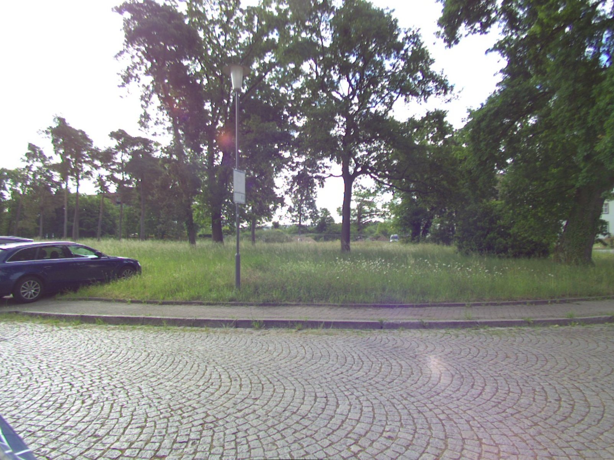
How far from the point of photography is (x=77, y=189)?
210 ft

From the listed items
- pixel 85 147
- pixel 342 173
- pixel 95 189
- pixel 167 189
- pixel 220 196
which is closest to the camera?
pixel 342 173

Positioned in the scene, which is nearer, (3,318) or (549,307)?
(3,318)

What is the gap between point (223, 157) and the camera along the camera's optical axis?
1542 inches

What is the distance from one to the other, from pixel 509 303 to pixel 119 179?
68344 mm

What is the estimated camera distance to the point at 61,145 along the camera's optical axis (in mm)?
64826

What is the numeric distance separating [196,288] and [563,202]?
59.3ft

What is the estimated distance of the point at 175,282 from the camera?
935 centimetres

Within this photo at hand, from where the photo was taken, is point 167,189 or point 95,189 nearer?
point 167,189

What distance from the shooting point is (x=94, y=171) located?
7270 cm

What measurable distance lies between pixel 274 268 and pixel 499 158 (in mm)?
10124

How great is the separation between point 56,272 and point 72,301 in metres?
1.23

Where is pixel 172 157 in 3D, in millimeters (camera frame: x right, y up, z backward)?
(-10157, 5276, -28452)

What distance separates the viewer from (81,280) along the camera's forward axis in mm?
10332

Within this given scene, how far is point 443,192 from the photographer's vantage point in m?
23.4

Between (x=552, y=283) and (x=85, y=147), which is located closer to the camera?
(x=552, y=283)

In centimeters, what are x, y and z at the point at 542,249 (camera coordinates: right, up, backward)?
(1341, -107, -2226)

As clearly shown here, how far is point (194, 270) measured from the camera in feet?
36.3

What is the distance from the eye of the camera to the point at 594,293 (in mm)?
9388

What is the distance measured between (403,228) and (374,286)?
4264 centimetres

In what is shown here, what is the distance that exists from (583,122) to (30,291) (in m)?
15.3

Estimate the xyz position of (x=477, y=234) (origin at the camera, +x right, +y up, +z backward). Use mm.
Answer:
(10227, -285, -23364)

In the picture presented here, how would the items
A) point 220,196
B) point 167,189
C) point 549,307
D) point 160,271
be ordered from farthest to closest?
1. point 220,196
2. point 167,189
3. point 160,271
4. point 549,307
